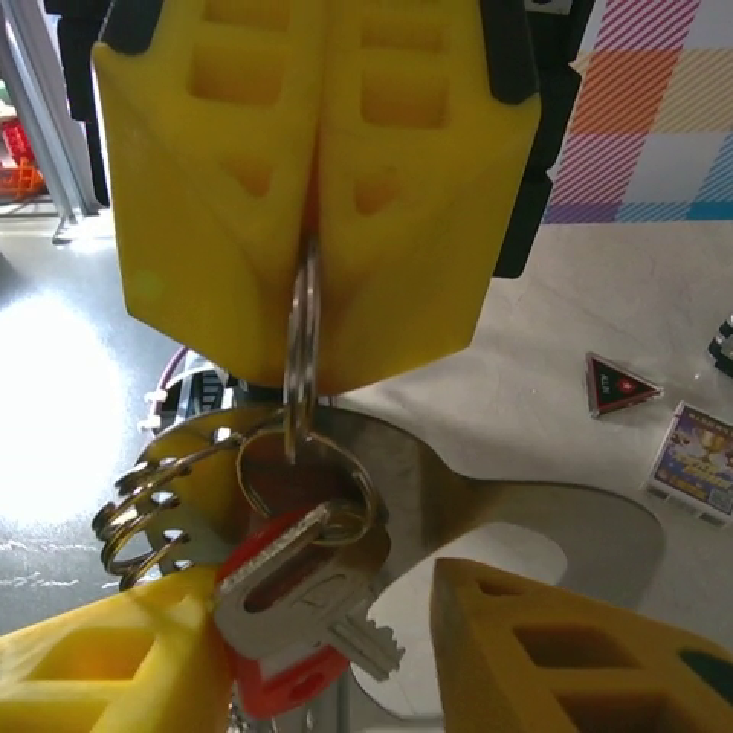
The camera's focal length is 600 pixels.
To line the hand up with the red key seen at (280, 683), how far left or right, and how far up or down, in centimetres? -> About 0.8 centimeters to the left and 1.1 centimeters down.
Should you shift left or right to be lined up with the card seen at (704, 461)? -> It's right for the card seen at (704, 461).
What is the remaining forward travel for the fingers to reach the card seen at (704, 461), in centimetres? -> Around 29.7 centimeters forward.
